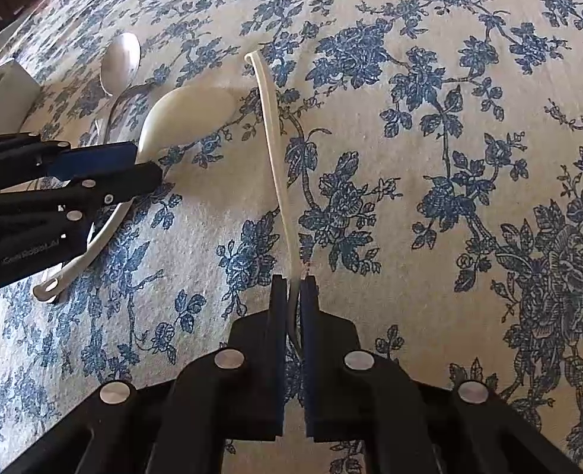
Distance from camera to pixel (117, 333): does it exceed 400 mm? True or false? False
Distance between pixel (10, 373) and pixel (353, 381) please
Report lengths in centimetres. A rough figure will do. The distance is about 23 cm.
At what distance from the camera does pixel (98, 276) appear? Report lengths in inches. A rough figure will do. The depth is 7 in.
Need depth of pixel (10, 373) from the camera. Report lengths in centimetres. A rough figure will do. 18 cm from the camera.
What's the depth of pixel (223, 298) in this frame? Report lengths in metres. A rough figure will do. It's about 0.16 m away.
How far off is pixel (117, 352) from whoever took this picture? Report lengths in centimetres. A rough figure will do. That's 16 cm.
